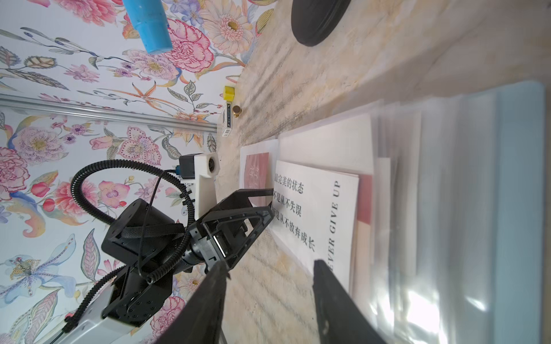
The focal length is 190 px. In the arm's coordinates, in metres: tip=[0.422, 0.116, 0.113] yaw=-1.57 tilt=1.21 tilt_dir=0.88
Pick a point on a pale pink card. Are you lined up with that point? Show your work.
Pale pink card: at (257, 161)
Where the gripper would land if lowered straight down: (401, 252)
Error right in the picture ~ -0.279 m
Error up in the picture ~ 0.110 m
Picture right, in the arm's axes = (cos(yaw), sin(yaw)) = (cos(-1.57), sin(-1.57)) = (0.001, -1.000)
Picture up, in the arm's axes = (-sin(yaw), cos(yaw)) = (1.000, 0.001)
Move = error right * picture right + error up * picture up = -0.279 * (0.001, -1.000) + 0.110 * (1.000, 0.001) = (0.110, 0.279) m
Target = tip + move = (0.422, 0.116) + (0.110, 0.279) = (0.532, 0.395) m
Distance to move = sqrt(0.110**2 + 0.279**2) = 0.300 m
Lined up (within 0.02 m)? 0.300 >= 0.02, so no
